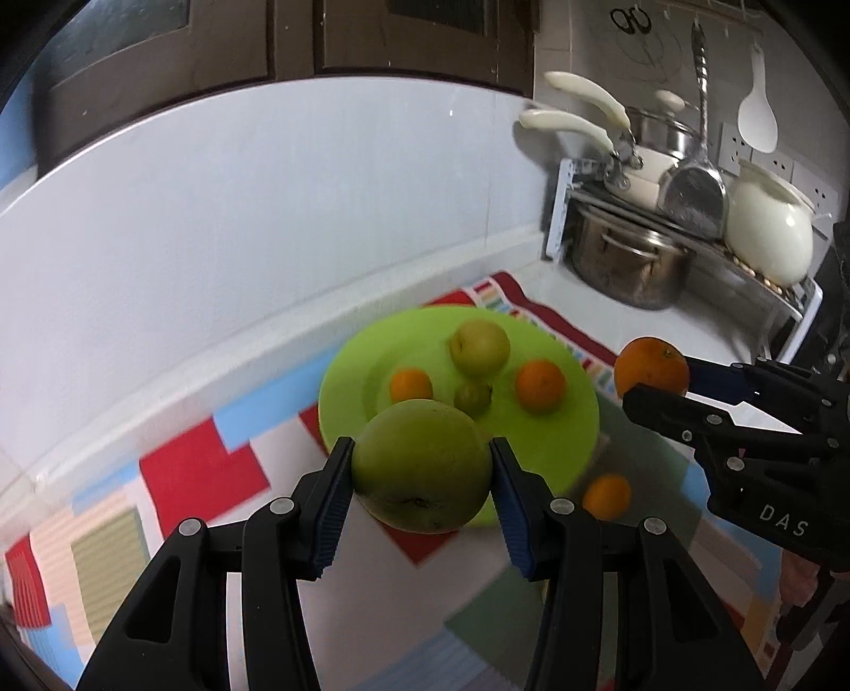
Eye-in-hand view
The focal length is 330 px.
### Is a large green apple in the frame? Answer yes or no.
Yes.

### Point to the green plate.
(x=351, y=383)

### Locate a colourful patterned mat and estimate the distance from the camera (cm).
(x=202, y=468), 20.3 centimetres

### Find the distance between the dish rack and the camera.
Roughly 27.5 centimetres.

